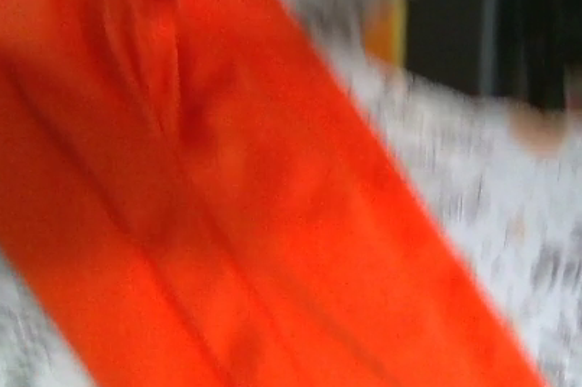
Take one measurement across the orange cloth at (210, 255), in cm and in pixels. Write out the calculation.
Physical size ~ 17.0 cm
Endpoints: (76, 348), (376, 141)
Apparent size = sqrt((376 - 76)**2 + (348 - 141)**2) = 364 px
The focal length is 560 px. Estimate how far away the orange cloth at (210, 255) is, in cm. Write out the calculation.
Distance from the camera = focal length * physical size / apparent size = 560 * 17.0 / 364 = 26.2 cm
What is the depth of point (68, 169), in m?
0.24
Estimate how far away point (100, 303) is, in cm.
23.1
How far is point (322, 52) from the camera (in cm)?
30.8
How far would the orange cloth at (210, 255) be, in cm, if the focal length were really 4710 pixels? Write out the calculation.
Distance from the camera = focal length * physical size / apparent size = 4710 * 17.0 / 364 = 220.0 cm
